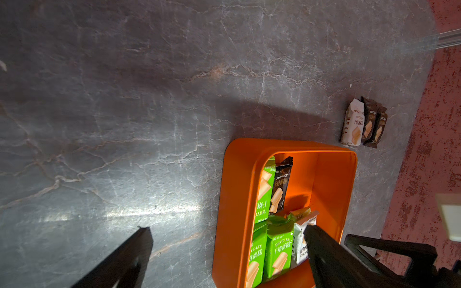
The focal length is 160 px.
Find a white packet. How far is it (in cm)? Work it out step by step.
Location: (300, 256)
Edge pixels: (294, 267), (307, 214)
Span in the image = √((307 - 294)² + (267 - 214)²) = 55 px
Actual span ≈ 7.9 cm
Depth = focal length · actual span / span in the image = 160 · 7.9 / 55 = 23.0 cm
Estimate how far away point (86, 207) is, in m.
0.13
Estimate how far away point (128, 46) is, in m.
0.12
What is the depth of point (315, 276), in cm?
8.6
